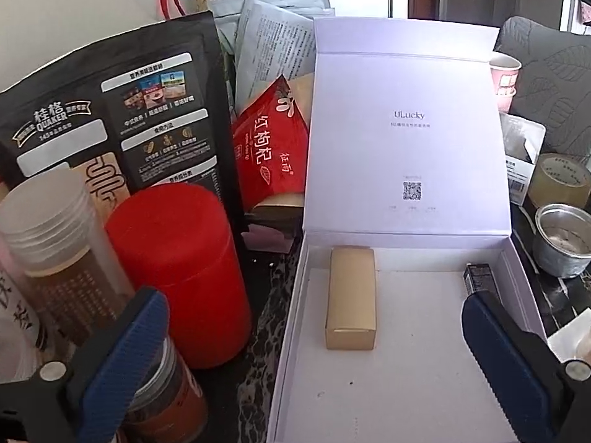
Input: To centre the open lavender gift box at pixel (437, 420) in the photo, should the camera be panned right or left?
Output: right
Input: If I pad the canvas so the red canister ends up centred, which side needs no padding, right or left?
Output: right
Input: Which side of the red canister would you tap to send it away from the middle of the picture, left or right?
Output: right
